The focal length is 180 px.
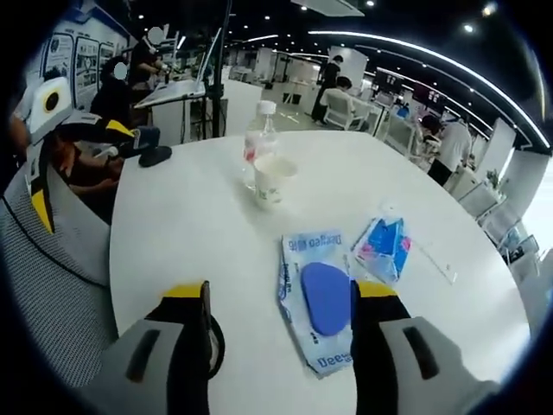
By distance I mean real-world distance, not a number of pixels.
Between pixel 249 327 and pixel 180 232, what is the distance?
18.5 centimetres

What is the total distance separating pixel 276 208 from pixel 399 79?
3.577 metres

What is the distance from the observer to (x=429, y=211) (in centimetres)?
44.9

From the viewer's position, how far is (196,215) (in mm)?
300

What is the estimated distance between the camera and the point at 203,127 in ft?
4.785

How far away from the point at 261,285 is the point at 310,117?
4324mm

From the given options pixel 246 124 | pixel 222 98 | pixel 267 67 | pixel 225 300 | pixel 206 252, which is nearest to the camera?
pixel 225 300

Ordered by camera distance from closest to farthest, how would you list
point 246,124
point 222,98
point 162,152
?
1. point 162,152
2. point 222,98
3. point 246,124

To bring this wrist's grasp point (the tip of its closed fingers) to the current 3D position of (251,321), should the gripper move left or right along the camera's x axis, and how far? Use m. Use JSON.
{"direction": "left", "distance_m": 0.047}

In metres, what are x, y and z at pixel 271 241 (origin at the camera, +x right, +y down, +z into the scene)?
(-0.013, 0.061, 0.289)

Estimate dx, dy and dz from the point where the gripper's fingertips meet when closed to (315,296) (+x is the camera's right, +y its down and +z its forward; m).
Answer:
(0.036, 0.068, 0.089)

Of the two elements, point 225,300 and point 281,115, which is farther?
point 281,115

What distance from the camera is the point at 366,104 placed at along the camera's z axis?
9.426 feet

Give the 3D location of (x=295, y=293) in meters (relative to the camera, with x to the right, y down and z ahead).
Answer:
(0.020, 0.120, 0.223)

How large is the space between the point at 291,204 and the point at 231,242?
147 mm

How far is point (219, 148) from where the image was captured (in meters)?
0.495

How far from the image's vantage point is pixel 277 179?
288 mm

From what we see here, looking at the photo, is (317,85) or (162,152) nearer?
(162,152)

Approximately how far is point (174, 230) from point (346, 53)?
6617 mm

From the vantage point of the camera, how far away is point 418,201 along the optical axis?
0.475 m

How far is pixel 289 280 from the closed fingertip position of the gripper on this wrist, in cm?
11.6

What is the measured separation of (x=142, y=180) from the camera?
34.1cm

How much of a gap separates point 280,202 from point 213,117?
0.664m

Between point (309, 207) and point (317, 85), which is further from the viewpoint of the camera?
point (317, 85)

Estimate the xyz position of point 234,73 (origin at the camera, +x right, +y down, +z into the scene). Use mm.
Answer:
(-1521, -4407, 4859)

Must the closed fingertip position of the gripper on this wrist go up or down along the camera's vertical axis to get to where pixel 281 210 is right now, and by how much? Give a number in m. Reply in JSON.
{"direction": "up", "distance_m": 0.043}

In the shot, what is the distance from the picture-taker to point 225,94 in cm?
169.9
